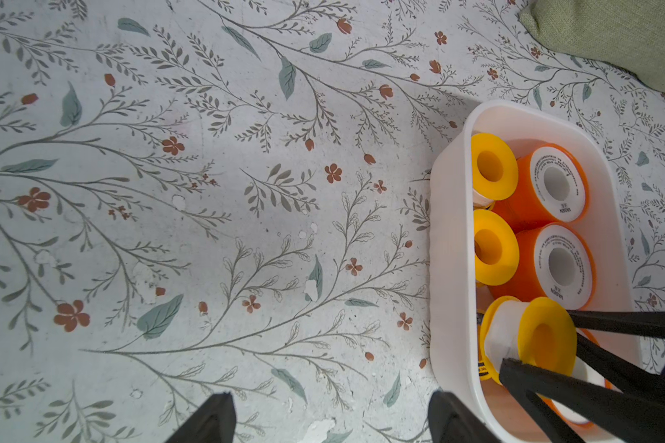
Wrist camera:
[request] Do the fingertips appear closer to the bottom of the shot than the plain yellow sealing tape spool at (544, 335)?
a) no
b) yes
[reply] b
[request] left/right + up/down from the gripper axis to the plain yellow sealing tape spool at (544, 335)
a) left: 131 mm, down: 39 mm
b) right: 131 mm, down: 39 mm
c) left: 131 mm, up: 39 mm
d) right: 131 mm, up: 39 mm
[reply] b
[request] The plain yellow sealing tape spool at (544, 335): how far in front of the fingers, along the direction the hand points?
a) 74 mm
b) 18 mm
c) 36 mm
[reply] a
